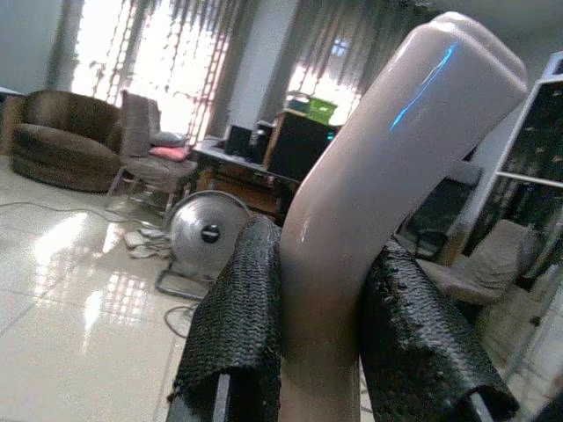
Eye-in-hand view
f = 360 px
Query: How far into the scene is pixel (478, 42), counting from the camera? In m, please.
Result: Approx. 0.068 metres.
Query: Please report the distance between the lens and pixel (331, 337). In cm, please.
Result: Approx. 7.6 centimetres.
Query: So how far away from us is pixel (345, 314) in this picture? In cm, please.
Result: Approx. 7.5 centimetres.
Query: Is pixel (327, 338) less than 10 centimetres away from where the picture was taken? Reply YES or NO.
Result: YES.
